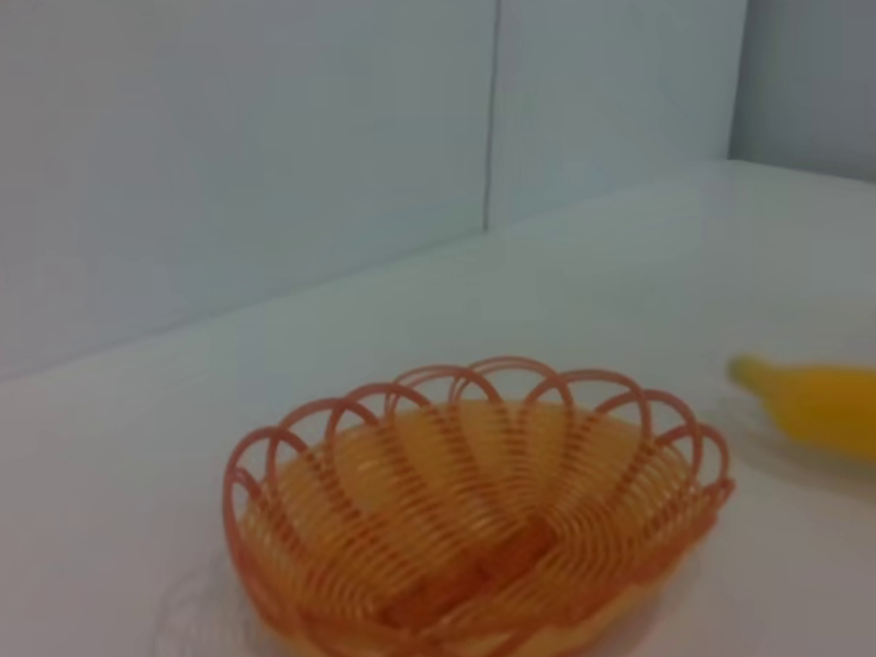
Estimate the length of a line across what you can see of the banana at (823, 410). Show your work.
Physical size ≈ 3.3 cm
Endpoints: (820, 448), (827, 366)
Apparent size = sqrt((827 - 820)^2 + (448 - 366)^2) = 82 px
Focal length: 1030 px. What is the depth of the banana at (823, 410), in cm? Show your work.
Depth = focal length * physical size / apparent size = 1030 * 3.3 / 82 = 41.5 cm
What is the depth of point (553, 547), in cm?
34.6
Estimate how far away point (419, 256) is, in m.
0.679
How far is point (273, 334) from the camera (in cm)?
54.6
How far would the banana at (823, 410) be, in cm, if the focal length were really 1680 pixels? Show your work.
Depth = focal length * physical size / apparent size = 1680 * 3.3 / 82 = 67.6 cm
